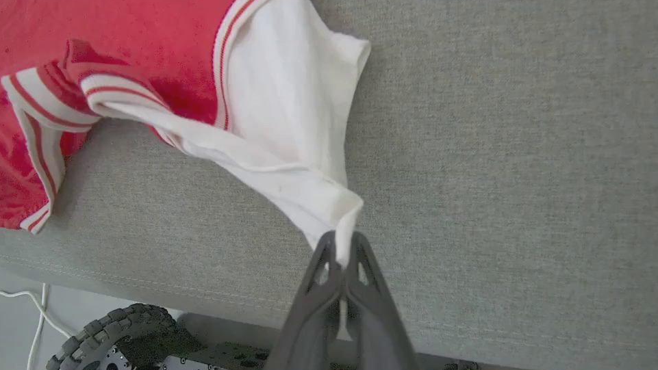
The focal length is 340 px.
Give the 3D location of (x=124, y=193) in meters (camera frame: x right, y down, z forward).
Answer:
(-0.131, 0.006, 0.220)

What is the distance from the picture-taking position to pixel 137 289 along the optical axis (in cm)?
23.0

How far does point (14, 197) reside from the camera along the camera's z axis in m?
0.24

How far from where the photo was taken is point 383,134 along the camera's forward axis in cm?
15.9

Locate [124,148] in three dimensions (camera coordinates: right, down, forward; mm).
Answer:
(-129, -23, 218)

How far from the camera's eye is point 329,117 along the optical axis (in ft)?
0.43

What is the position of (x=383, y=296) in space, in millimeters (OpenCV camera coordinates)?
(12, 26, 76)

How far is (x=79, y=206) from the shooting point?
238 millimetres

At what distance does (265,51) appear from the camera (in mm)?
142

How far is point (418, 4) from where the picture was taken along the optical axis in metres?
0.15

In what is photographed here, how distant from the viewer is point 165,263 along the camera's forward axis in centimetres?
21.7

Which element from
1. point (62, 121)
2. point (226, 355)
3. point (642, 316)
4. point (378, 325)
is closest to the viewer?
point (378, 325)

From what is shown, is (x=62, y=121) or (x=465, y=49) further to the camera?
(x=62, y=121)

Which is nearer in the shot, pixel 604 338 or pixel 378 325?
pixel 378 325

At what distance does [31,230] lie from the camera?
9.59 inches

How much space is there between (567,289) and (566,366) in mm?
36

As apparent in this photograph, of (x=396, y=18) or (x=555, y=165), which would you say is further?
(x=396, y=18)

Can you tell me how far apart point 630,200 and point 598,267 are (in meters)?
0.03

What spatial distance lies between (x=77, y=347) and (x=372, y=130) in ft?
1.69

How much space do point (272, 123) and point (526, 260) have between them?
0.394 feet

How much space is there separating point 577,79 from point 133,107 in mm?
181

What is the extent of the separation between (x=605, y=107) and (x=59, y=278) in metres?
0.36

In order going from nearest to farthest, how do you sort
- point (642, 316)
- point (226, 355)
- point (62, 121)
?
point (642, 316) → point (62, 121) → point (226, 355)
